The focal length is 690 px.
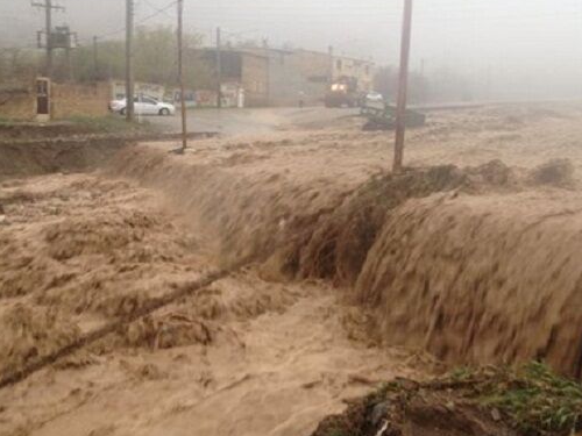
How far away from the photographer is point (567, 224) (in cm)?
601

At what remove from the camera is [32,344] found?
7.19 m

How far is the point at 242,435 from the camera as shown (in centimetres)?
512

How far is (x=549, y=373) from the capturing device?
14.5 feet

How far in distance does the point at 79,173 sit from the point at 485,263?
17.7 metres

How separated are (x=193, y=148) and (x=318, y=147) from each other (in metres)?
3.76

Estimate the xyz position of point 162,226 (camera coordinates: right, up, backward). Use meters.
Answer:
(-2.24, -0.14, -12.00)

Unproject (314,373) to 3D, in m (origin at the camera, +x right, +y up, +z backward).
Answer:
(0.21, -1.38, -6.10)

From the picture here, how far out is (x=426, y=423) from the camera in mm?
3748

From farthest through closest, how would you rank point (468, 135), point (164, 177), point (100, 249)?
point (468, 135), point (164, 177), point (100, 249)

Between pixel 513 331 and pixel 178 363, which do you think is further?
pixel 178 363

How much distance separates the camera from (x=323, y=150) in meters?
16.9

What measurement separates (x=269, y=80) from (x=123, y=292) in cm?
5555

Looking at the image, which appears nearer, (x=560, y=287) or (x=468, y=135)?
(x=560, y=287)

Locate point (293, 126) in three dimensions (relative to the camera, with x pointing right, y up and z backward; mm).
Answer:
(124, 4072, -30788)

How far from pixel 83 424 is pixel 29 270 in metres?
4.48

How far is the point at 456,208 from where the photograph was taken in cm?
733

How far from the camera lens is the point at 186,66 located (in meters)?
53.9

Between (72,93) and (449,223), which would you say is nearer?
(449,223)

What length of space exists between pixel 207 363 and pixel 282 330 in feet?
3.36

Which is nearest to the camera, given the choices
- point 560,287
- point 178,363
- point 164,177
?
point 560,287

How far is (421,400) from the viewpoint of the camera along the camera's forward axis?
3.88 m

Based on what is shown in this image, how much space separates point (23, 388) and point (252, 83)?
55092 millimetres
